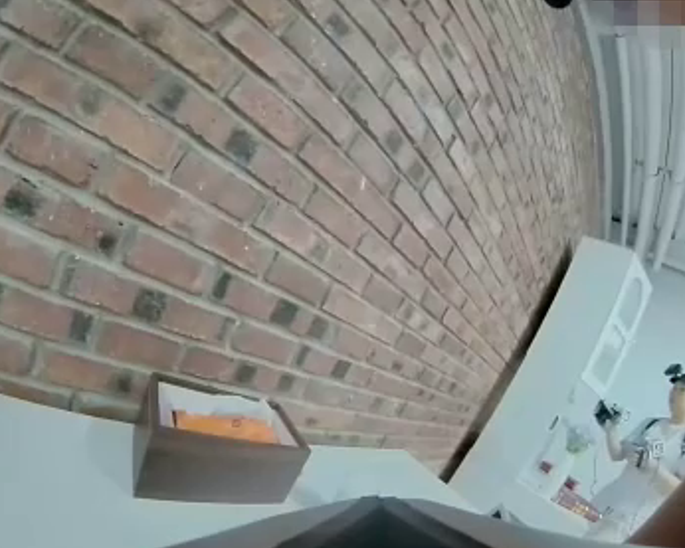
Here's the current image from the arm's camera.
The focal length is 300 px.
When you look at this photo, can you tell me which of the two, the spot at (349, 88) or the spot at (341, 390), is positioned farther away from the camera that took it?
The spot at (341, 390).
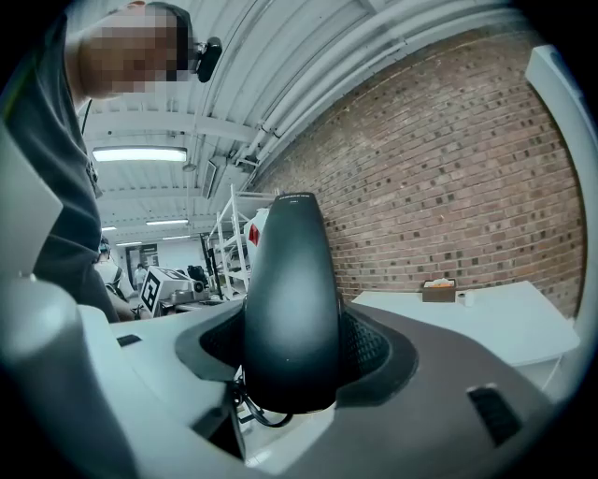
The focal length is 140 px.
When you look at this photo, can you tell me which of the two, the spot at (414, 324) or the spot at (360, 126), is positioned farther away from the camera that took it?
The spot at (360, 126).
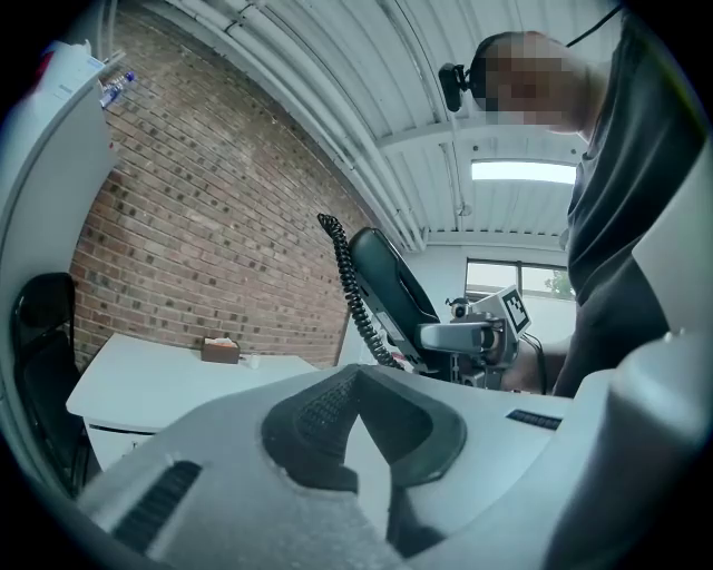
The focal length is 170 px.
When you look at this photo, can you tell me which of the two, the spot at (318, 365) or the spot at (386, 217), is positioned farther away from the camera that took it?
The spot at (386, 217).
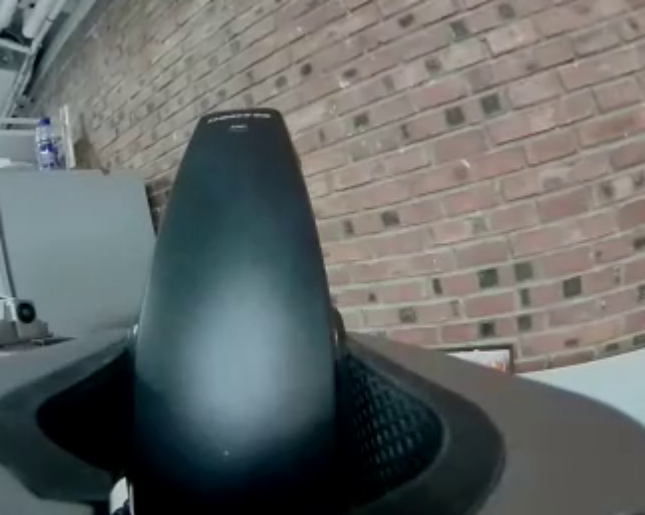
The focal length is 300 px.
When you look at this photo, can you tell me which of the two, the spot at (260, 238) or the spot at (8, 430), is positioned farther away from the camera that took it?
The spot at (260, 238).
